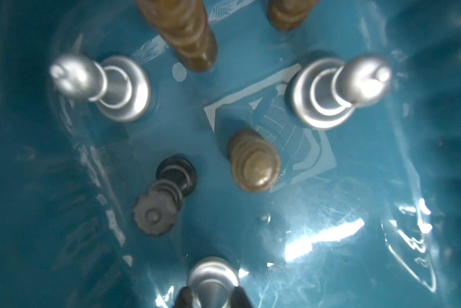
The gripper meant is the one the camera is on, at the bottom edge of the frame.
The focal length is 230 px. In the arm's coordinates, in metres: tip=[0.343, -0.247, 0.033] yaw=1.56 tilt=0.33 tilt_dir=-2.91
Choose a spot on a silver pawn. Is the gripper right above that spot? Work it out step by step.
Silver pawn: at (212, 278)
Spot straight below the gripper: (213, 300)
Gap right in the image ≈ 0.000 m
Gap up in the image ≈ 0.007 m
Image right, in the arm's axes = (cos(yaw), sin(yaw)) = (cos(1.56), sin(1.56)) = (0.011, 1.000)
Image up, in the arm's axes = (-sin(yaw), cos(yaw)) = (-1.000, 0.011)
Move = gap right × image right + gap up × image up = 0.000 × (0.011, 1.000) + 0.007 × (-1.000, 0.011) = (-0.007, 0.000) m
New position = tip + move = (0.343, -0.247) + (-0.007, 0.000) = (0.336, -0.247) m
Length of the move = √((-0.007)² + 0.000²) = 0.007 m
Lined up (within 0.02 m)? 0.007 < 0.02, so yes
